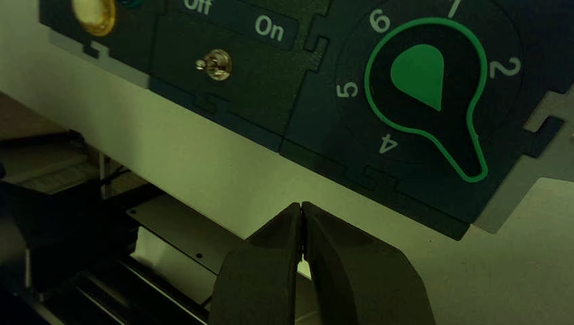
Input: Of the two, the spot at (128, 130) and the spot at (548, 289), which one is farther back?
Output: The spot at (128, 130).
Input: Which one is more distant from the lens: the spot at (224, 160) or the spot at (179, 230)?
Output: The spot at (179, 230).
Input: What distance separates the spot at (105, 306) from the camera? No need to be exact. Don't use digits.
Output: Three hundred nine millimetres.
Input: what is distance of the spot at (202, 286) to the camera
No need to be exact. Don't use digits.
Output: Four hundred twenty-seven millimetres.
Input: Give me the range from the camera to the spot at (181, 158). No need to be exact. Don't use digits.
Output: Three hundred millimetres.
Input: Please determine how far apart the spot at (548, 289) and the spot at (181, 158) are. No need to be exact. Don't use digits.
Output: Three hundred twenty-one millimetres.
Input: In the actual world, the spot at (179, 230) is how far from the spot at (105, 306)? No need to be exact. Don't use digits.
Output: One hundred sixty-three millimetres.
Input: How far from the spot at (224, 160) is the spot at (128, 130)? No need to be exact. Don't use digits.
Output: One hundred twenty-nine millimetres.
